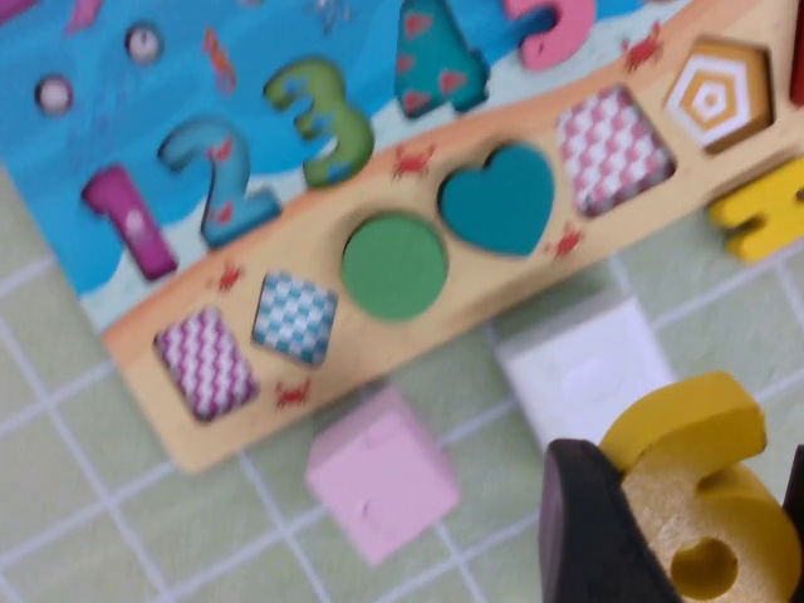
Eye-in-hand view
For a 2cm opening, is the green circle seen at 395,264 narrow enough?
no
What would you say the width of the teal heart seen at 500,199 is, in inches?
about 1.4in
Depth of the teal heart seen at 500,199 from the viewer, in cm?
about 24.7cm
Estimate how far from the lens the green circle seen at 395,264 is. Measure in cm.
about 25.0cm
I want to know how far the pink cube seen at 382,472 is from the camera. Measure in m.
about 0.233m
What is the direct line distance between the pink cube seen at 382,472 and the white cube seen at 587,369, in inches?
about 2.8in
